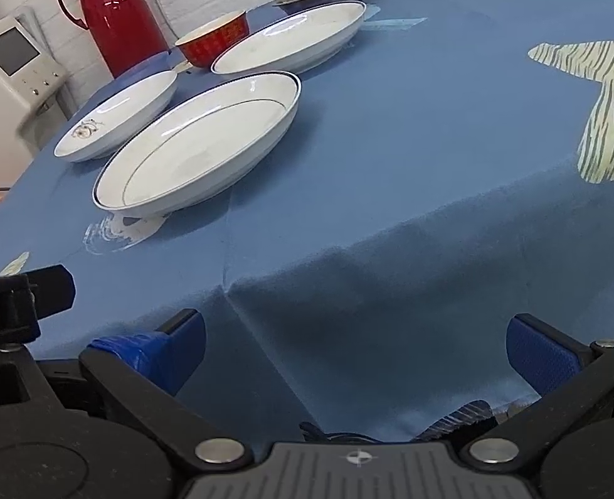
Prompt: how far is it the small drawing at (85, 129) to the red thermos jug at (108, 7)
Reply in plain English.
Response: Measured point to point, the small drawing at (85, 129) and the red thermos jug at (108, 7) are 16.1 inches apart.

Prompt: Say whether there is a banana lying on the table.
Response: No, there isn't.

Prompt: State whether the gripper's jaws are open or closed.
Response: The gripper's jaws are open.

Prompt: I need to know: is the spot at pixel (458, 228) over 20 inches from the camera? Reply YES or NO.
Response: NO

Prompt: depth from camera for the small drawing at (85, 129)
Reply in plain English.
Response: From the lens, the small drawing at (85, 129) is about 22.2 inches away.

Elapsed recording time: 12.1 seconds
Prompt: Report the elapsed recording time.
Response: The elapsed recording time is 12.1 seconds.

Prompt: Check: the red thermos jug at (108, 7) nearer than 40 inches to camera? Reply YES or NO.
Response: YES

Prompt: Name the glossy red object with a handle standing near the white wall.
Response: It is a red jug.

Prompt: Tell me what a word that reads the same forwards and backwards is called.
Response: It is called a palindrome.

